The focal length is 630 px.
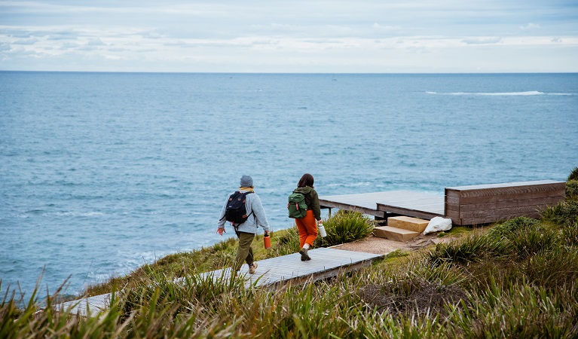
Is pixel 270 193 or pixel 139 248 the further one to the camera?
pixel 270 193

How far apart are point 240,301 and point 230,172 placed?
1719 inches

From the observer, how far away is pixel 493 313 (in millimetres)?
5879

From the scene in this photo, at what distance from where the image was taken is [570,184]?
58.9ft

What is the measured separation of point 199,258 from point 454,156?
1710 inches

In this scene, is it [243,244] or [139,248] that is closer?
[243,244]

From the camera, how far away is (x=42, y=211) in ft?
113

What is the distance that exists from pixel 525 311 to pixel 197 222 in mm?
26854

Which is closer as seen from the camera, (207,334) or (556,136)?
(207,334)

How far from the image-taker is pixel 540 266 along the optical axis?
8.35m

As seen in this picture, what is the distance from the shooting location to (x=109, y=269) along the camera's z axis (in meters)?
24.0

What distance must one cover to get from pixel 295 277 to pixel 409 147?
2187 inches

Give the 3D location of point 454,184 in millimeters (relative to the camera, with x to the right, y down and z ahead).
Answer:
(11102, 989, 42438)

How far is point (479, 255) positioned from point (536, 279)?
8.02 ft

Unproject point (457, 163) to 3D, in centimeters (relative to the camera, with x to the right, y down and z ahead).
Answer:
(1387, -47, 5206)

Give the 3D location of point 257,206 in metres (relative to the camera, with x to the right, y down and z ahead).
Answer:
(-0.48, 0.57, 9.56)

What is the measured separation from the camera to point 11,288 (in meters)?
21.3

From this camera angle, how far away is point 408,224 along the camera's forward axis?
1416 cm

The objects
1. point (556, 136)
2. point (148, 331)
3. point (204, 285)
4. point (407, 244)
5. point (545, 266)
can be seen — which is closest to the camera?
point (148, 331)

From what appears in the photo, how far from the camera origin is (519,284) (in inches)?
310

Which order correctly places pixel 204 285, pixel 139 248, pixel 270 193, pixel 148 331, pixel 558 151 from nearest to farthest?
pixel 148 331
pixel 204 285
pixel 139 248
pixel 270 193
pixel 558 151

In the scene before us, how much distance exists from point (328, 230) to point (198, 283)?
6.78 metres

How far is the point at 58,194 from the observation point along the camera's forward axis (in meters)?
39.4
